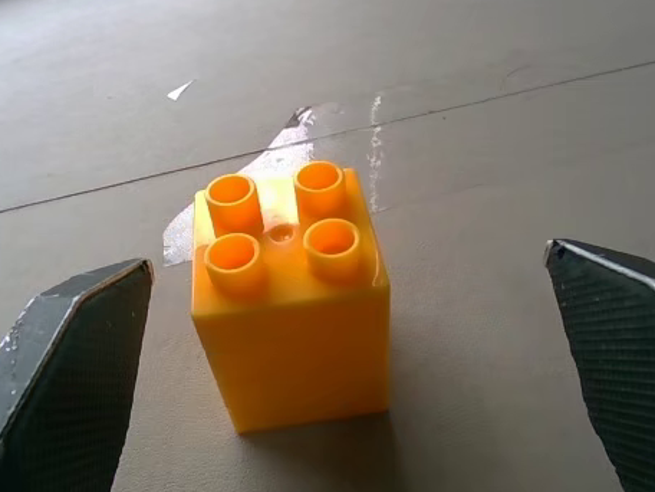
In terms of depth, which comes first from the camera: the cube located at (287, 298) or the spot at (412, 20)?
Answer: The cube located at (287, 298)
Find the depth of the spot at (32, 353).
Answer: 2.5 inches
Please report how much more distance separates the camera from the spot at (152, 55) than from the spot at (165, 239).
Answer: 3.5 inches
